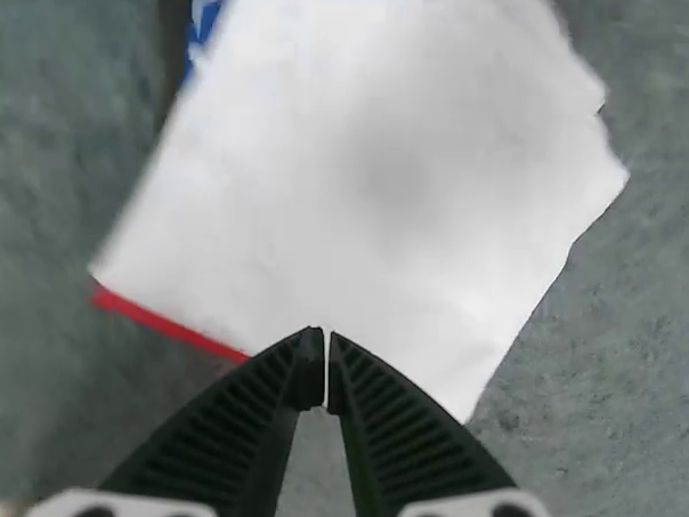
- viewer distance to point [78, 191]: 9.6 inches
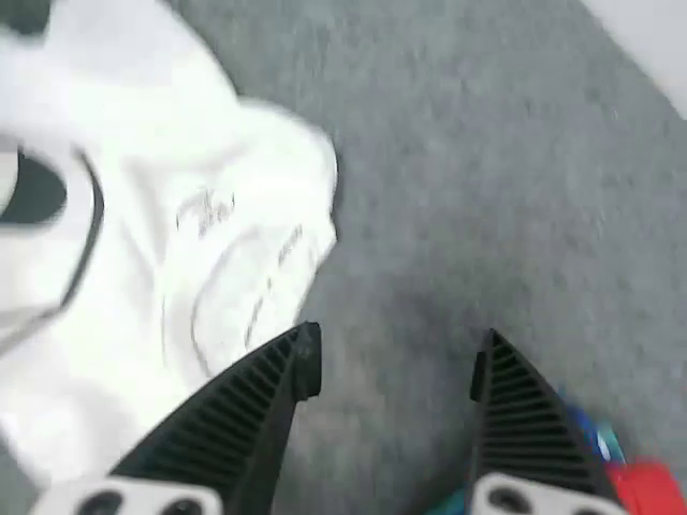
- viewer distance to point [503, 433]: 3.5 inches
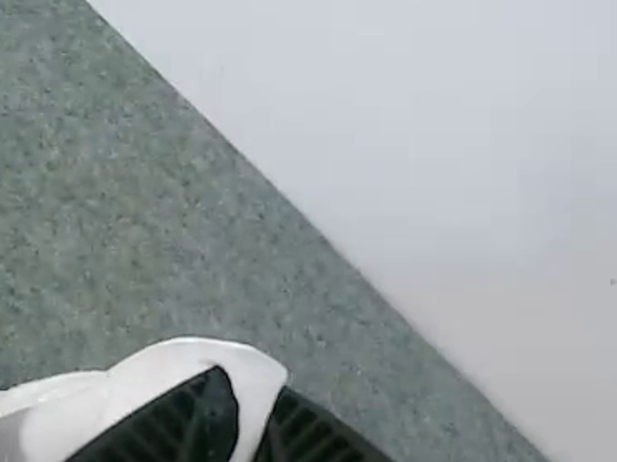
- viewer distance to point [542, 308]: 17.4 inches
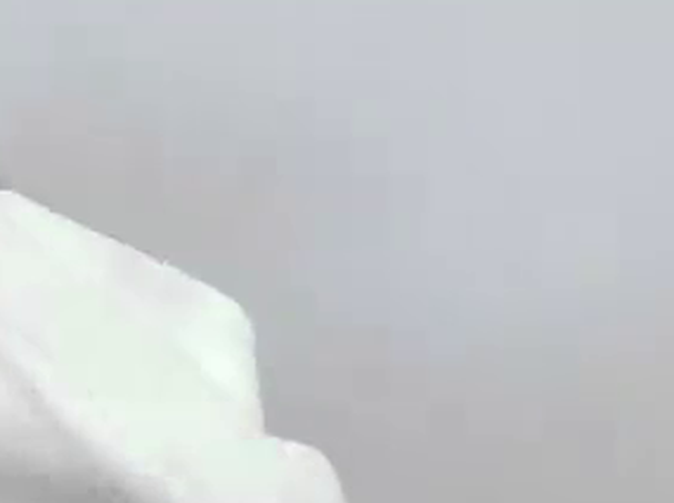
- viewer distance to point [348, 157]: 17.3 inches
